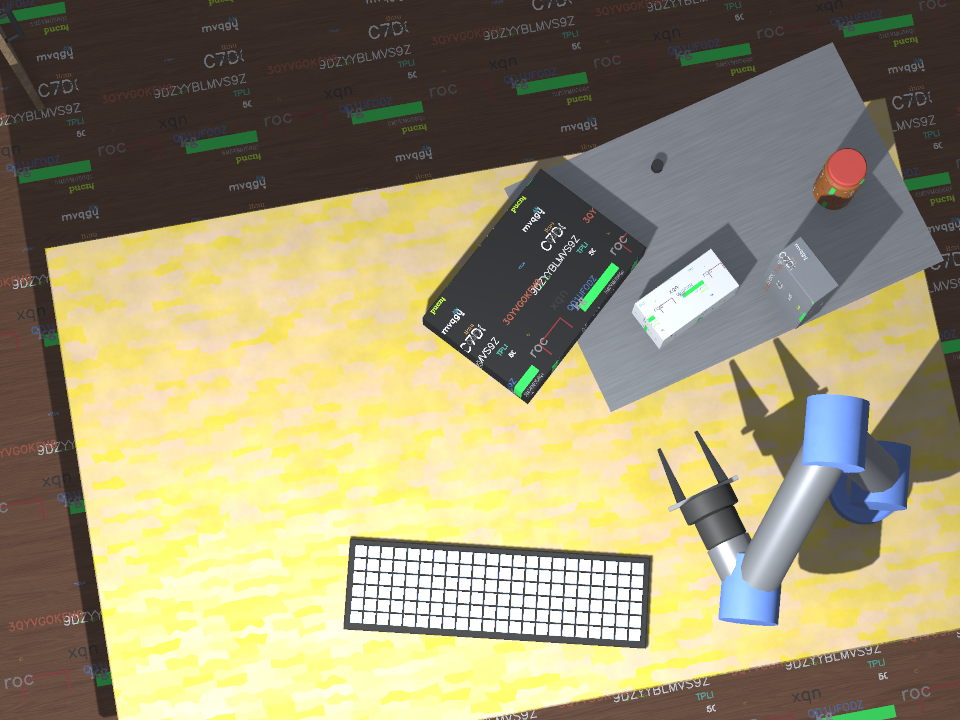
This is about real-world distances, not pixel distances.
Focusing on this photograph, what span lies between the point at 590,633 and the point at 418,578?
0.26 metres

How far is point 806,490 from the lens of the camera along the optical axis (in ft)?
9.51

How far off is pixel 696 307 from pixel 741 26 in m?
1.23

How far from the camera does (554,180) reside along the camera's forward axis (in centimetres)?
334.4

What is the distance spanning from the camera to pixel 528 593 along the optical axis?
3267mm

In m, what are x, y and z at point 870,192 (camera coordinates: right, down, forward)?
(0.583, -0.250, 3.401)

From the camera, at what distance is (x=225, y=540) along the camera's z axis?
3.29 meters

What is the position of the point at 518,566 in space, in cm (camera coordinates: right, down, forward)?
(5.5, 29.7, 327.5)

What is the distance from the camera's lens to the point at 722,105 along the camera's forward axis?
342.4 centimetres

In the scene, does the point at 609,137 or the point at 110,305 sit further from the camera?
the point at 609,137

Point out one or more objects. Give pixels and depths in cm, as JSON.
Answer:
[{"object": "jar", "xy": [840, 178], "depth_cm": 326.1}]

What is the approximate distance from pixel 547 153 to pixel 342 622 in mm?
1339

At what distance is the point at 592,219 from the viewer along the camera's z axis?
3334 mm

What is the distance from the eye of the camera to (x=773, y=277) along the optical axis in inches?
129.24

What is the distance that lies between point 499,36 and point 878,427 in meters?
1.37

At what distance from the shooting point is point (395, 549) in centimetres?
327.8
